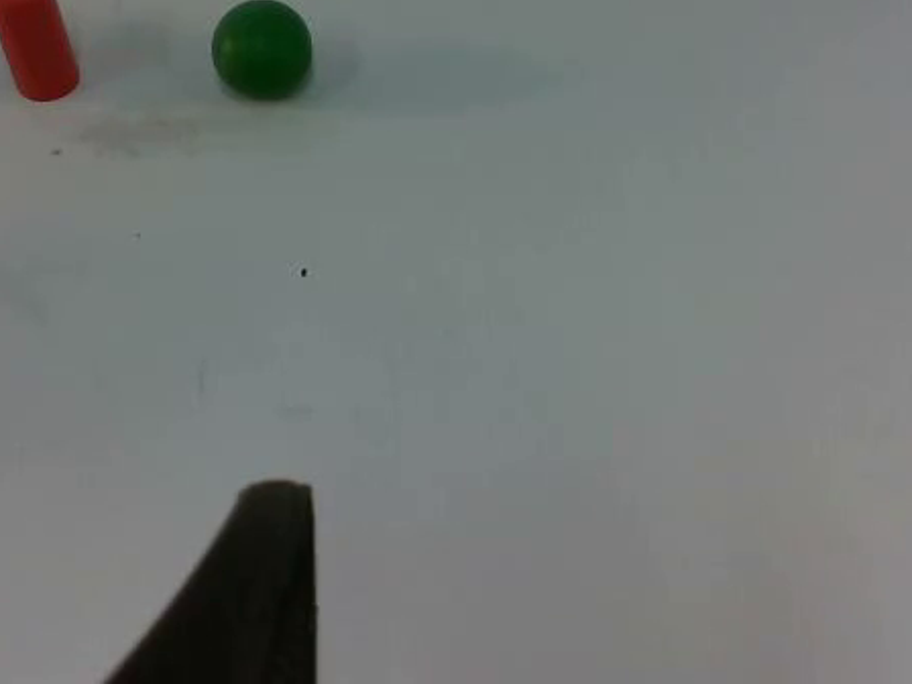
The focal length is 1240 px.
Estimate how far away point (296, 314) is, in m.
0.482
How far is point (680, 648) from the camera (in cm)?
39.2
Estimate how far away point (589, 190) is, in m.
0.516
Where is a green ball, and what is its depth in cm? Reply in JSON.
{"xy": [261, 51], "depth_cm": 53.3}
